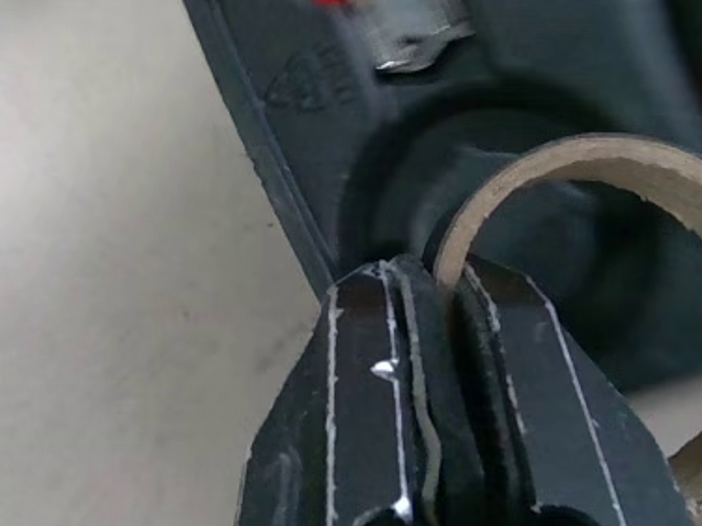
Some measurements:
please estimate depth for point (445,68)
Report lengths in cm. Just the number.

12.5

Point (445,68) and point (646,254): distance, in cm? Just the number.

4.6

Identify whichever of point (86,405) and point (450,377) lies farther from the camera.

point (86,405)

